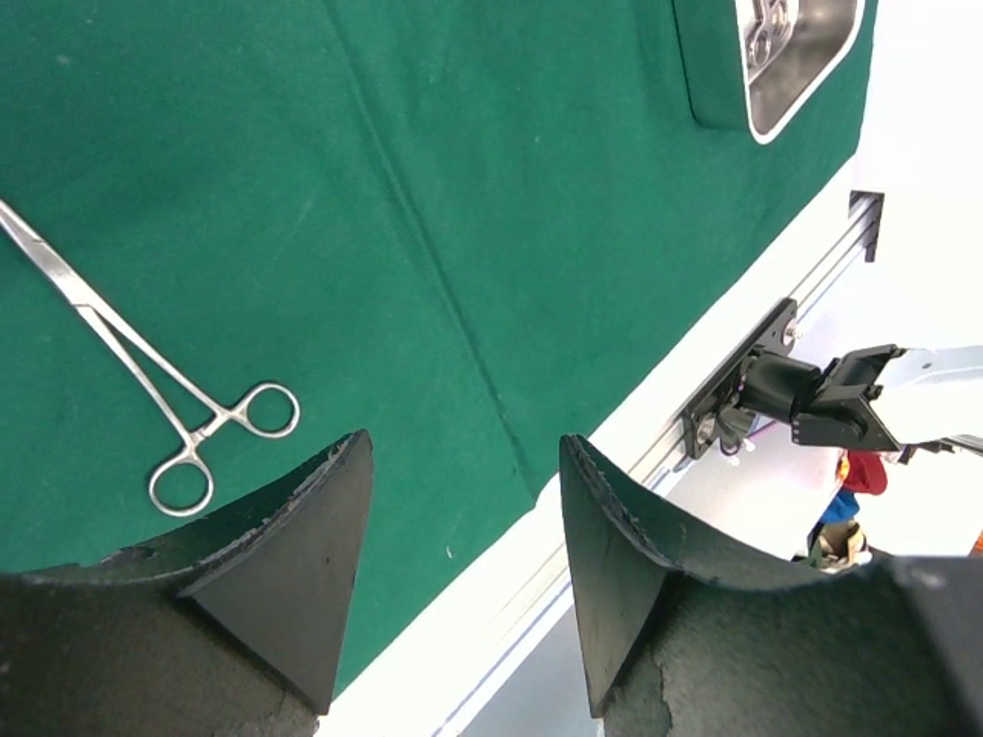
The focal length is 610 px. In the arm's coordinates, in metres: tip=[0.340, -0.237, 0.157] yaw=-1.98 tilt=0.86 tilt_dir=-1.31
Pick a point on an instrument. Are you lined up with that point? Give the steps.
Instrument: pixel (89, 306)
Spot straight below the gripper: (249, 318)
Gap right in the picture ≈ -0.054 m
Gap up in the picture ≈ 0.016 m
Picture right, in the arm's axes = (cos(yaw), sin(yaw)) = (cos(-1.98), sin(-1.98)) = (-0.398, -0.917)
Picture up, in the arm's axes = (-sin(yaw), cos(yaw)) = (0.917, -0.398)
Move = gap right × picture right + gap up × picture up = -0.054 × (-0.398, -0.917) + 0.016 × (0.917, -0.398) = (0.036, 0.043) m
New position = tip + move = (0.340, -0.237) + (0.036, 0.043) = (0.376, -0.194) m
Distance to move = √(0.036² + 0.043²) = 0.056 m
Lined up (within 0.02 m)? 0.056 ≥ 0.02, so no
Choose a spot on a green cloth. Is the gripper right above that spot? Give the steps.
Green cloth: pixel (449, 218)
Spot straight below the gripper: (249, 318)
Gap right in the picture ≈ 0.104 m
Gap up in the picture ≈ 0.031 m
Picture right, in the arm's axes = (cos(yaw), sin(yaw)) = (cos(-1.98), sin(-1.98)) = (-0.398, -0.917)
Picture up, in the arm's axes = (-sin(yaw), cos(yaw)) = (0.917, -0.398)
Move = gap right × picture right + gap up × picture up = 0.104 × (-0.398, -0.917) + 0.031 × (0.917, -0.398) = (-0.013, -0.108) m
New position = tip + move = (0.340, -0.237) + (-0.013, -0.108) = (0.327, -0.345) m
Distance to move = √((-0.013)² + (-0.108)²) = 0.109 m
Lined up (within 0.02 m)? 0.109 ≥ 0.02, so no
